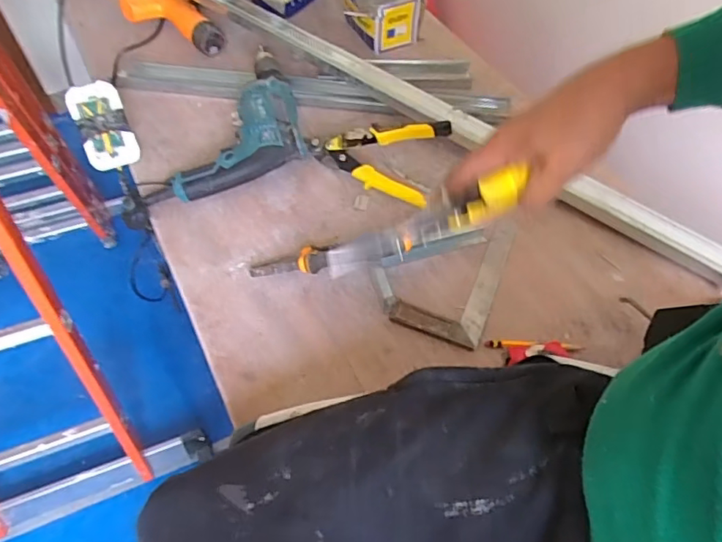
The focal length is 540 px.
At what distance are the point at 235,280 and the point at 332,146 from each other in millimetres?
243

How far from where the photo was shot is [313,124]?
814 millimetres

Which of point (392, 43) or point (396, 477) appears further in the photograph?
point (392, 43)

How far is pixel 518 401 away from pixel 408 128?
0.429m

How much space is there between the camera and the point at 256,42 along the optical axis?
0.900m

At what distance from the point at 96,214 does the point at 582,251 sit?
1230mm

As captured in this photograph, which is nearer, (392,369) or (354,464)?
(354,464)

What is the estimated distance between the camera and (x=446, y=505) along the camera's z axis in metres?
0.385

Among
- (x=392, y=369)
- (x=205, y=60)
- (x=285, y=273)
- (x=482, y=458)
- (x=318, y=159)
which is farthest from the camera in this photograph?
(x=205, y=60)

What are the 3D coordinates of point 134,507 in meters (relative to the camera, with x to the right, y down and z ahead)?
(-0.477, 0.498, 1.133)

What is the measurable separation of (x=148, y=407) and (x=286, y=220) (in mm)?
753

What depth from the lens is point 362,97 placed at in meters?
0.826

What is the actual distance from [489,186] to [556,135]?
6.2 centimetres

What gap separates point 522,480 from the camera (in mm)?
382

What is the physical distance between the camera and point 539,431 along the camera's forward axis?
393mm

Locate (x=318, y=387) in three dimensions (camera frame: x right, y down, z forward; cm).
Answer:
(-4.5, 12.4, 57.4)

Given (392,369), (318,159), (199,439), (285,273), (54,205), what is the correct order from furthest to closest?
(54,205)
(199,439)
(318,159)
(285,273)
(392,369)

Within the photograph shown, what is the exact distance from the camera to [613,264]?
667mm

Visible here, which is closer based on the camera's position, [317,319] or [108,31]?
[317,319]

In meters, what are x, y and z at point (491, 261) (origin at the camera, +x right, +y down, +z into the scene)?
(0.162, -0.011, 0.669)

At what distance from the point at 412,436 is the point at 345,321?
8.72 inches

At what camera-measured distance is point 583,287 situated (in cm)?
64.9

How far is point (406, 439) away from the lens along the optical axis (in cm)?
41.6
